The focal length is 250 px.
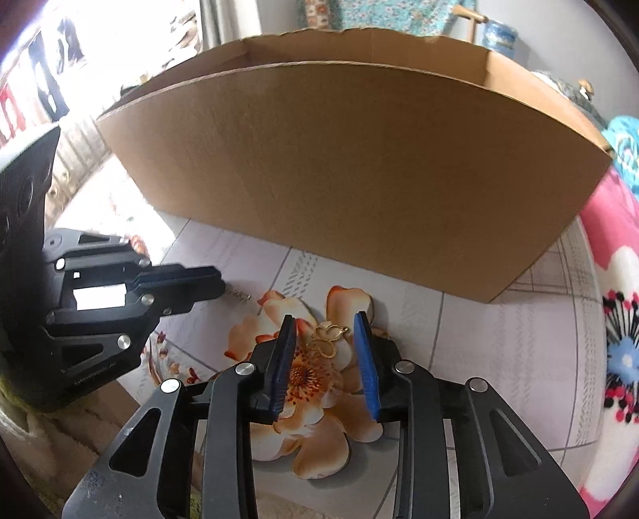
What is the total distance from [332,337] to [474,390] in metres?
0.073

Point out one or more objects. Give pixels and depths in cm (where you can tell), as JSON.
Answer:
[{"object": "small earring", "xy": [239, 295], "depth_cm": 13.4}, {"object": "gold looped earring", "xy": [330, 340], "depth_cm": 11.7}, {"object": "floral mat", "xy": [499, 340], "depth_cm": 10.2}, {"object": "pink flowered blanket", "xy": [614, 319]}]

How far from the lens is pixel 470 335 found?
108mm

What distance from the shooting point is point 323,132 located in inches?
2.65

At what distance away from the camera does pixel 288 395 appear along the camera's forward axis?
104 mm

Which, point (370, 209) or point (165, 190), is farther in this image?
point (165, 190)

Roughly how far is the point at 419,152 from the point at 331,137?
27mm

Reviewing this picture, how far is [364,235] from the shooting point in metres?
0.108

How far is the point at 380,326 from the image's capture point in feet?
0.391

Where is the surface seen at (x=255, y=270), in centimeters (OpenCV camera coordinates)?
(-4.3, 0.5, 14.2)

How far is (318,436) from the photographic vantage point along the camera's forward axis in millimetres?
92

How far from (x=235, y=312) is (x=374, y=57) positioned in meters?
0.258

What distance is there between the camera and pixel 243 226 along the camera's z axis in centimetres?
14.5

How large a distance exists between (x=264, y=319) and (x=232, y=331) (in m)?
0.020

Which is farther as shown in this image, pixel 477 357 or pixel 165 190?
pixel 165 190

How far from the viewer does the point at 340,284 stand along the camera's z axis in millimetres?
133

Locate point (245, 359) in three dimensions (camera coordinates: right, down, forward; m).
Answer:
(-0.042, 0.050, 0.113)

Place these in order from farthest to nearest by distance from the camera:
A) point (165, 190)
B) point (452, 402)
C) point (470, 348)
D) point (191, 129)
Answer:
point (165, 190) > point (470, 348) > point (191, 129) > point (452, 402)
